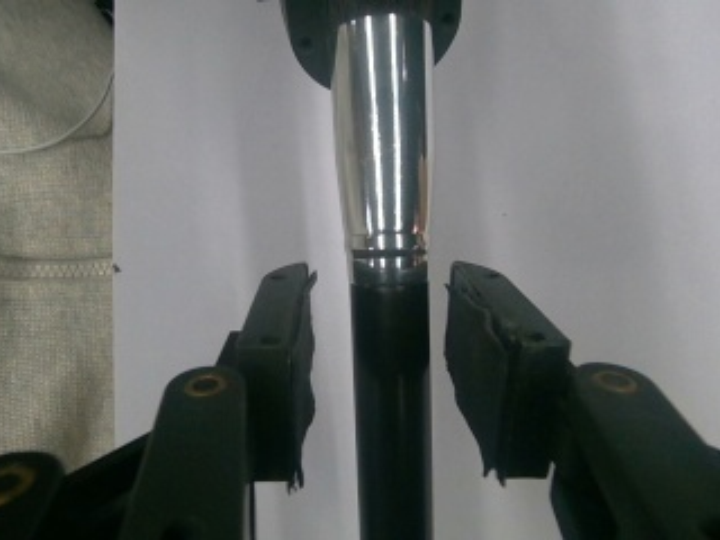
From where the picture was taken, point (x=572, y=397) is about 6.7 centimeters away.
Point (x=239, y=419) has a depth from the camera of 6.1 centimeters.
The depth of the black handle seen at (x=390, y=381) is 7.9 centimeters.
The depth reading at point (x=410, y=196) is 7.6 centimeters.
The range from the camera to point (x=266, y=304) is 8.6 centimeters.
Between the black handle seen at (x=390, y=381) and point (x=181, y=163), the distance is 13.9 centimeters.
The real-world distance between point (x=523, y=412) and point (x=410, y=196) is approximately 3.6 centimeters.
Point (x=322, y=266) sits 17.5 centimeters from the camera.
